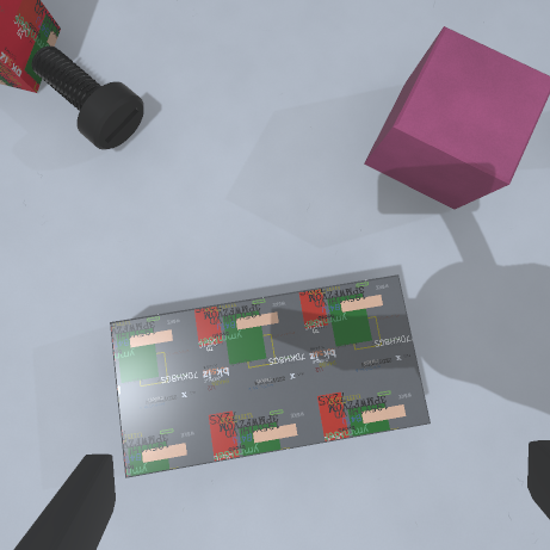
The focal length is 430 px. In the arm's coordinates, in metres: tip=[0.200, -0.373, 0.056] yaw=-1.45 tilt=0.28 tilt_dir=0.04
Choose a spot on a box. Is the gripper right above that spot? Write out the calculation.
Box: pixel (265, 375)
Spot straight below the gripper: (284, 373)
Gap right in the image ≈ -0.010 m
Gap up in the image ≈ 0.000 m
Image right, in the arm's axes = (cos(yaw), sin(yaw)) = (cos(-1.45), sin(-1.45)) = (0.121, -0.993)
Image up, in the arm's axes = (-sin(yaw), cos(yaw)) = (0.993, 0.121)
Move = gap right × image right + gap up × image up = -0.010 × (0.121, -0.993) + 0.000 × (0.993, 0.121) = (-0.001, 0.010) m
New position = tip + move = (0.200, -0.373) + (-0.001, 0.010) = (0.199, -0.363) m
Length of the move = √((-0.001)² + 0.010²) = 0.010 m
Lined up (within 0.02 m)? 0.010 < 0.02, so yes
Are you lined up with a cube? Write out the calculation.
Cube: pixel (461, 121)
Spot straight below the gripper: (284, 373)
Gap right in the image ≈ 0.088 m
Gap up in the image ≈ 0.117 m
Image right, in the arm's axes = (cos(yaw), sin(yaw)) = (cos(-1.45), sin(-1.45)) = (0.121, -0.993)
Image up, in the arm's axes = (-sin(yaw), cos(yaw)) = (0.993, 0.121)
Move = gap right × image right + gap up × image up = 0.088 × (0.121, -0.993) + 0.117 × (0.993, 0.121) = (0.127, -0.073) m
New position = tip + move = (0.200, -0.373) + (0.127, -0.073) = (0.327, -0.446) m
Length of the move = √(0.127² + (-0.073)²) = 0.146 m
Lined up (within 0.02 m)? 0.146 ≥ 0.02, so no
